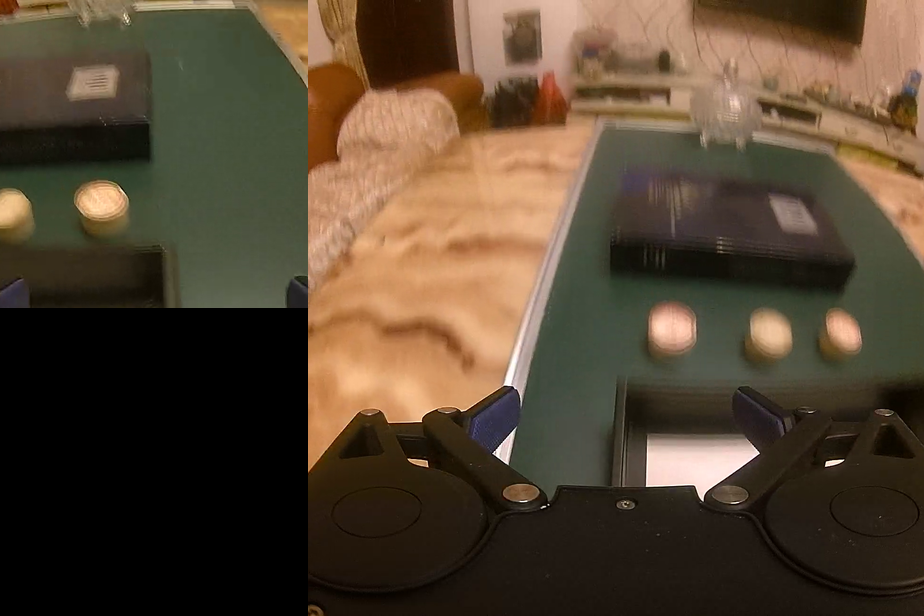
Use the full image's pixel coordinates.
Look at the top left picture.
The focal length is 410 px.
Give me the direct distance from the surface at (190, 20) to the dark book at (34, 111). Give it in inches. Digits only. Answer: 17.4
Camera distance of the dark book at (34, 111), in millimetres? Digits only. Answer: 409
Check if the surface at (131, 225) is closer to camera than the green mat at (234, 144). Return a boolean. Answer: true
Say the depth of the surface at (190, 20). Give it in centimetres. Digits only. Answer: 75.0
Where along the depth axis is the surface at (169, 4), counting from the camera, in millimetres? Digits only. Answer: 838
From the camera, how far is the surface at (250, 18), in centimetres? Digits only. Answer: 75.7
